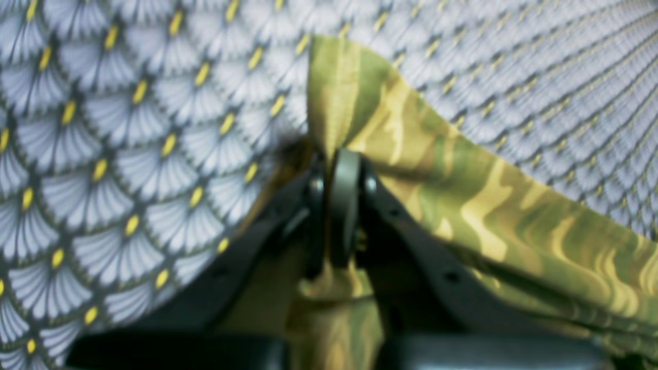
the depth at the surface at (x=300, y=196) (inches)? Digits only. 3.8
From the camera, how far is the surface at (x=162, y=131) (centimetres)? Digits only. 14.1
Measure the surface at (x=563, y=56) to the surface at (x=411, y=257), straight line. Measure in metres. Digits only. 0.308
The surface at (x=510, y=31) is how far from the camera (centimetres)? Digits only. 23.9
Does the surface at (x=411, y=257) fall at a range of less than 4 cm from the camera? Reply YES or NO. NO
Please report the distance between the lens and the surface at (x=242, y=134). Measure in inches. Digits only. 6.0
